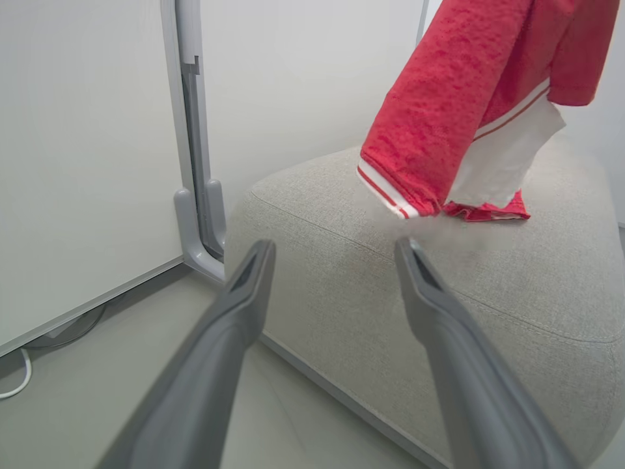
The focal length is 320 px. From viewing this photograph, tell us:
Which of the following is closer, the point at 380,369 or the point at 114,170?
the point at 380,369

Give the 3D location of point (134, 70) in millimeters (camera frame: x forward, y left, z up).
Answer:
(553, 302, 279)

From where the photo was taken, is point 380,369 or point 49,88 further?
point 49,88

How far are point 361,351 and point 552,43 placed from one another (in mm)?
363

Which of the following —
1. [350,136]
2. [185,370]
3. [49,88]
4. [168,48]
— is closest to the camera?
[185,370]

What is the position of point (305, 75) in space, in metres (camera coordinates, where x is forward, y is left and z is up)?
(0.864, 0.019, 0.438)

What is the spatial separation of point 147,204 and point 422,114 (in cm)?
59.6

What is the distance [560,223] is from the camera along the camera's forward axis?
1.303ft

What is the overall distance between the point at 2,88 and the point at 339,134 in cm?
86.2

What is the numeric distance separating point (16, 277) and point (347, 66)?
3.151ft

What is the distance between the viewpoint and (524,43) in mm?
224

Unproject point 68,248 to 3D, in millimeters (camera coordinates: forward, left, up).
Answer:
(578, 420, -24)

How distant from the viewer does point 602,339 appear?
0.264 meters

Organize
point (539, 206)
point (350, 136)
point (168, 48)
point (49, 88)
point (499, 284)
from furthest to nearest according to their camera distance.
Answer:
point (350, 136) > point (168, 48) > point (49, 88) > point (539, 206) > point (499, 284)

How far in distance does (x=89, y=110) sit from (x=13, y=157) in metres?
0.125

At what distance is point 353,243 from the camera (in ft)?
1.270

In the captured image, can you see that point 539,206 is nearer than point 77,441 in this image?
Yes

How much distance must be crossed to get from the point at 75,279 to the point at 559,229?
0.791 metres

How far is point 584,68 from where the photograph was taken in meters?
0.221

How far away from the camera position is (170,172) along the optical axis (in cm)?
67.9

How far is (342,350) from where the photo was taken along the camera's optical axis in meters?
0.417

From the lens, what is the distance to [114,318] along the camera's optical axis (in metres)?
0.715

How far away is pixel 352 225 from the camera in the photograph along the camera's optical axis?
403mm
